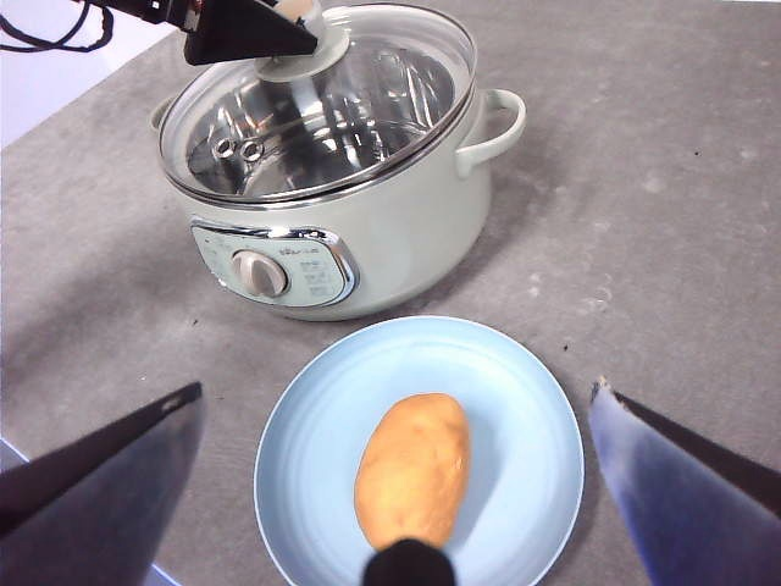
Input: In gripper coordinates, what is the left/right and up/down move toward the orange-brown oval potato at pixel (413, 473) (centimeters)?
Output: Right 0.7 cm, down 12.3 cm.
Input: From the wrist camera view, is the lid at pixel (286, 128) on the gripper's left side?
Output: Yep.
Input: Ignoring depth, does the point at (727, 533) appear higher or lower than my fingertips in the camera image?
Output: Lower.
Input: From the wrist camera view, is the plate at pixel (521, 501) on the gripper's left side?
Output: Nope.
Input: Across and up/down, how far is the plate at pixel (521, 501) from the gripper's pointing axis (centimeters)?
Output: Right 7.2 cm, down 16.1 cm.
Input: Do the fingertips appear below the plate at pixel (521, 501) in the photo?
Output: Nope.
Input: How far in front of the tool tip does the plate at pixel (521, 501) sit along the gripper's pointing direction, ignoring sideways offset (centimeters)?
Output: Around 14.3 cm.
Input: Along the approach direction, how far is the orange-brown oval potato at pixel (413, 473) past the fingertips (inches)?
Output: Around 4.8 in.
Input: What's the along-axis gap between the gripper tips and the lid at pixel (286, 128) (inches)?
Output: Around 15.6 in.
